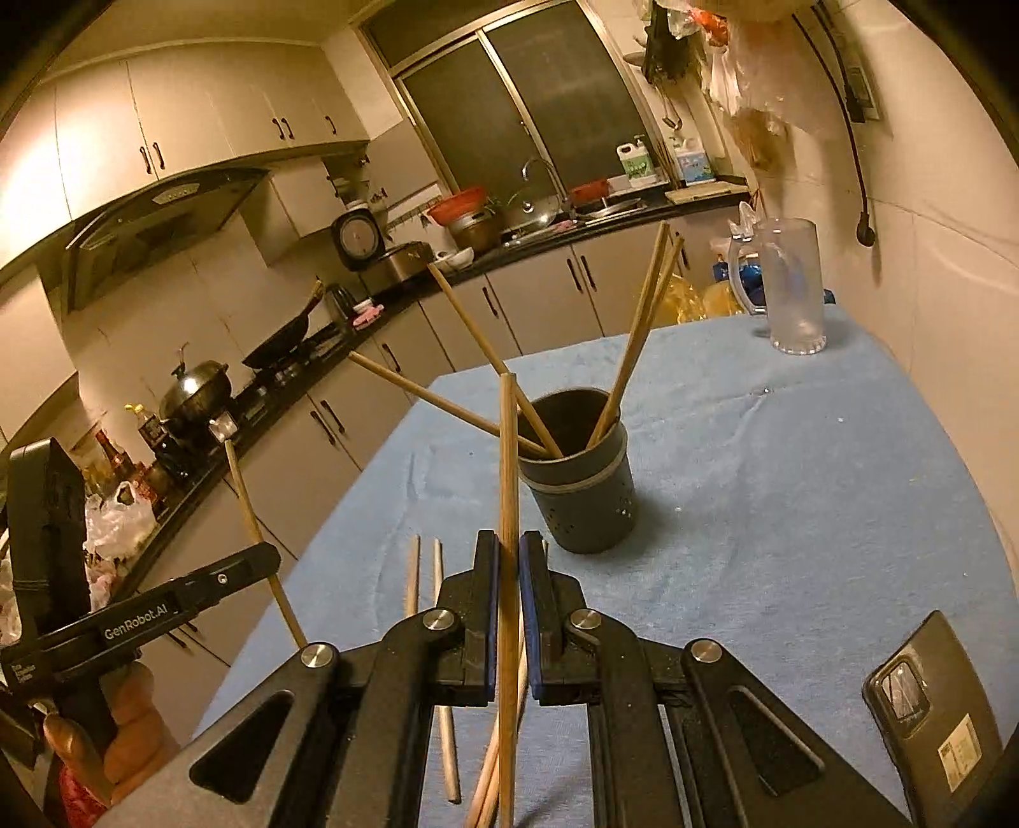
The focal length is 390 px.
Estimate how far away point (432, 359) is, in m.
1.70
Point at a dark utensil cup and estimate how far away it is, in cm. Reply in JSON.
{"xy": [581, 493], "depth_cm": 24.9}
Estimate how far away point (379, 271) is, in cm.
158.7
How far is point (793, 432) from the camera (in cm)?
28.2
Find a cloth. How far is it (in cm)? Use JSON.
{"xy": [812, 510], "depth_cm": 21.9}
